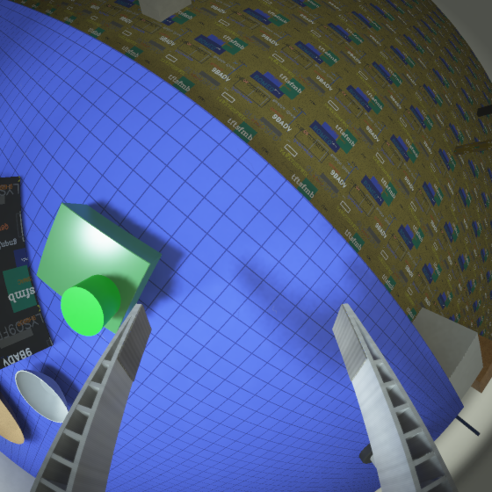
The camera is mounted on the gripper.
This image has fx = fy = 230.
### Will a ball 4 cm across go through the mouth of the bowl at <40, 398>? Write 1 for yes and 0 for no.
1

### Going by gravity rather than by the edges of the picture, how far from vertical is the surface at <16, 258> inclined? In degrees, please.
Around 34°.

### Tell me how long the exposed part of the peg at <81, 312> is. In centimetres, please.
Around 3 cm.

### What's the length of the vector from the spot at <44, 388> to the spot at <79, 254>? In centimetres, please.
Around 23 cm.

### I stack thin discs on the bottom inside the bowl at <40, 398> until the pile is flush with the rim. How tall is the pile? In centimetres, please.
Around 3 cm.

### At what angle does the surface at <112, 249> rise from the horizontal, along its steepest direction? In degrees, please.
Around 0°.

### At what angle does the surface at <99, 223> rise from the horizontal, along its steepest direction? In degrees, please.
Around 90°.

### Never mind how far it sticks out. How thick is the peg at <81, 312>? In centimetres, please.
Around 3 cm.

